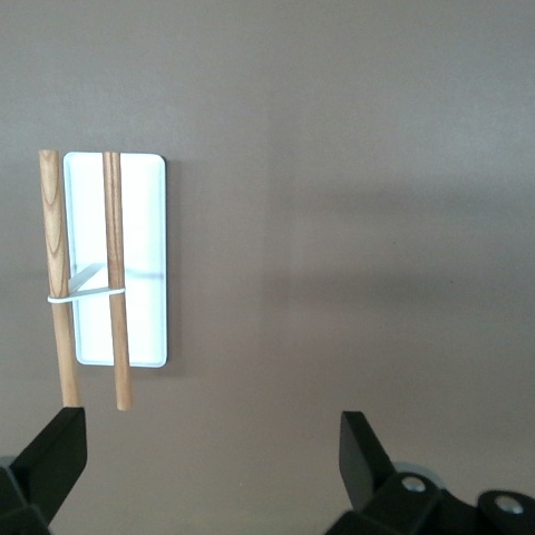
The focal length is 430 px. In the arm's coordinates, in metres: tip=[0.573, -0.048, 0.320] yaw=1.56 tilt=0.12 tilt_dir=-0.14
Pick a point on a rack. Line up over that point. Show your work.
Rack: at (115, 261)
Going straight down, the gripper lands at: (235, 268)
Gap right in the picture: about -0.102 m
Gap up in the picture: about 0.029 m
Picture right, in the arm's axes = (cos(yaw), sin(yaw)) = (cos(1.56), sin(1.56)) = (0.011, 1.000)
Picture up, in the arm's axes = (-sin(yaw), cos(yaw)) = (-1.000, 0.011)
Move = gap right * picture right + gap up * picture up = -0.102 * (0.011, 1.000) + 0.029 * (-1.000, 0.011) = (-0.030, -0.102) m
Target = tip + move = (0.573, -0.048) + (-0.030, -0.102) = (0.543, -0.150) m
Length of the move = sqrt((-0.030)^2 + (-0.102)^2) = 0.106 m
Already lined up (within 0.02 m)? 0.106 >= 0.02, so no
